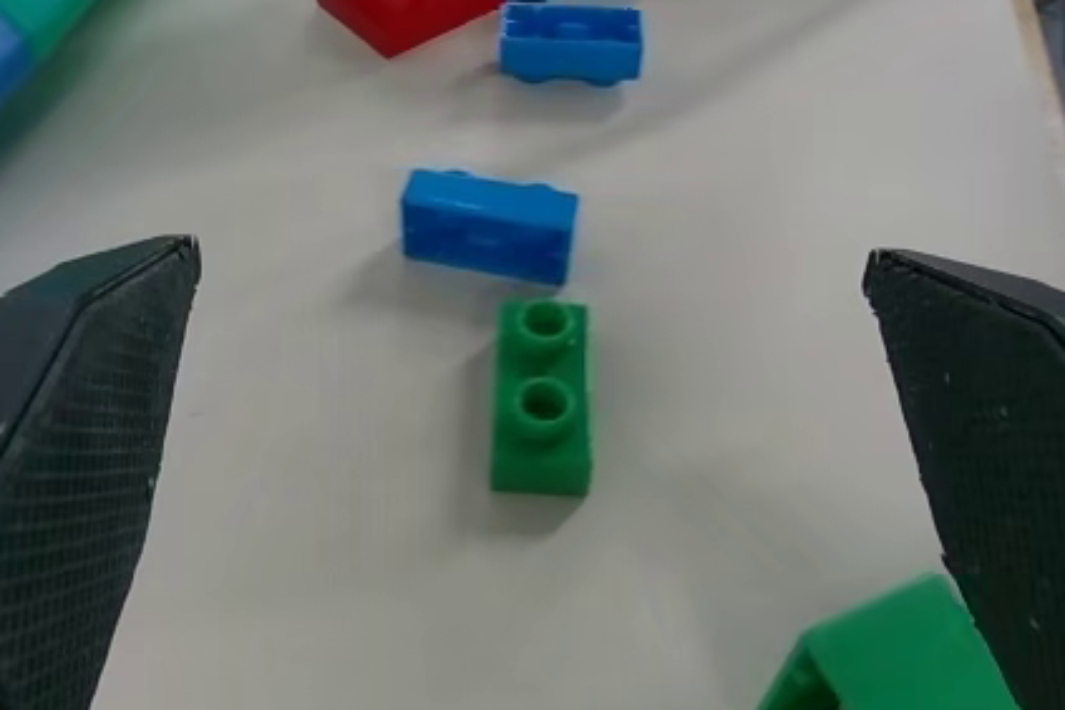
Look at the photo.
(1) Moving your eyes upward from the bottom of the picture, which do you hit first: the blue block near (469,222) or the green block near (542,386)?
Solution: the green block
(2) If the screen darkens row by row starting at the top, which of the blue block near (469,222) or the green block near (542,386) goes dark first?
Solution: the blue block
